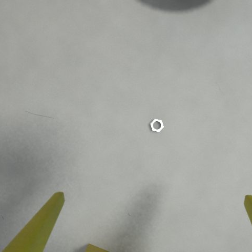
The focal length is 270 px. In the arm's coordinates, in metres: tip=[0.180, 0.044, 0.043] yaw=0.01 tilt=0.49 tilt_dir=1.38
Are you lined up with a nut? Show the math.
Nut: pixel (160, 124)
Going straight down, the gripper lands at: (141, 174)
Offset right in the picture ≈ 0.014 m
Offset up in the picture ≈ 0.041 m
Picture right, in the arm's axes = (cos(yaw), sin(yaw)) = (cos(0.01), sin(0.01)) = (1.000, 0.010)
Picture up, in the arm's axes = (-sin(yaw), cos(yaw)) = (-0.010, 1.000)
Move = offset right · picture right + offset up · picture up = 0.014 · (1.000, 0.010) + 0.041 · (-0.010, 1.000) = (0.014, 0.041) m
Goal = tip + move = (0.180, 0.044) + (0.014, 0.041) = (0.194, 0.085) m
Length of the move = √(0.014² + 0.041²) = 0.043 m
Lined up (within 0.02 m)? 0.043 ≥ 0.02, so no
